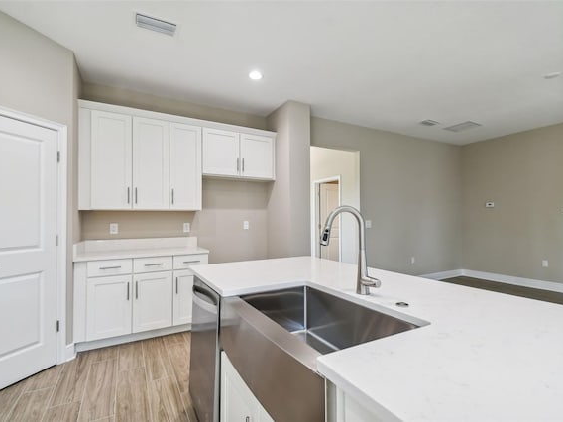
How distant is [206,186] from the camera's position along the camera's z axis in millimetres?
3800

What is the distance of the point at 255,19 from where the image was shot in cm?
222

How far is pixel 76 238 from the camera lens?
2.76 meters

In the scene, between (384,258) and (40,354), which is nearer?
(40,354)

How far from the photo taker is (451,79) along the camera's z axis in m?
3.25

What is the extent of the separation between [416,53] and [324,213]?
3751mm

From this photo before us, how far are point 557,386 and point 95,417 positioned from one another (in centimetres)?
236

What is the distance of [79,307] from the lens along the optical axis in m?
2.63

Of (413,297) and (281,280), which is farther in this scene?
(281,280)

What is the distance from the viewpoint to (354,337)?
1.28 metres

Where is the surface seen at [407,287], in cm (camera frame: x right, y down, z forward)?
(62, 38, 140)

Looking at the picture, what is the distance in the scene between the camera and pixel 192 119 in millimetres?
3387

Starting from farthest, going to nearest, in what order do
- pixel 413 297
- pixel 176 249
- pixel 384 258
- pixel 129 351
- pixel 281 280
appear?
pixel 384 258
pixel 176 249
pixel 129 351
pixel 281 280
pixel 413 297

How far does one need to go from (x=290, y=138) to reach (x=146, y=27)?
195 centimetres

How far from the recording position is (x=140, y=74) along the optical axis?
3.02 meters

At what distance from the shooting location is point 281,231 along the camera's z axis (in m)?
3.83

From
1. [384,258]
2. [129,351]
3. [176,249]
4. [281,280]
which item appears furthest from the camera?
[384,258]

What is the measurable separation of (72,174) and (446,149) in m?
6.47

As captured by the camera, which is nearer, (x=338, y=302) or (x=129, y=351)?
(x=338, y=302)

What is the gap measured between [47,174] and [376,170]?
4579mm

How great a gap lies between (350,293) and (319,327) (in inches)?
13.4

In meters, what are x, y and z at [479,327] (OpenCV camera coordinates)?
(0.64, 0.38, 0.92)

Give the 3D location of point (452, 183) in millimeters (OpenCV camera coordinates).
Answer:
(3658, -582, 6065)
